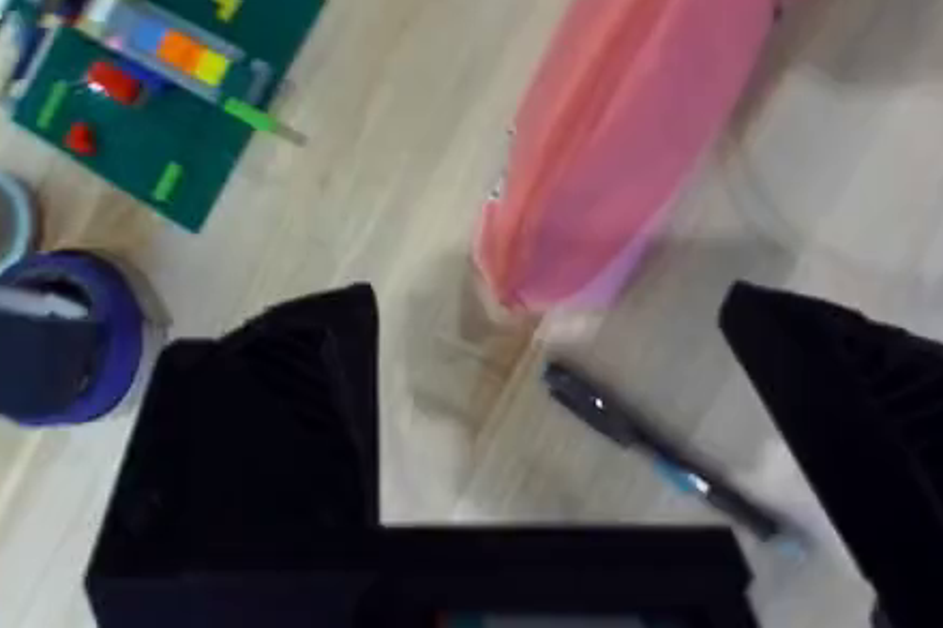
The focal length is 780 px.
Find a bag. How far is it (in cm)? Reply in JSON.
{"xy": [652, 52], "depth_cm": 32.9}
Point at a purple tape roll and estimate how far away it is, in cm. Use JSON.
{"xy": [67, 273], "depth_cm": 43.5}
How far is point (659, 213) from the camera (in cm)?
40.0
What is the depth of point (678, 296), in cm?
39.4
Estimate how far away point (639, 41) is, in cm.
32.9
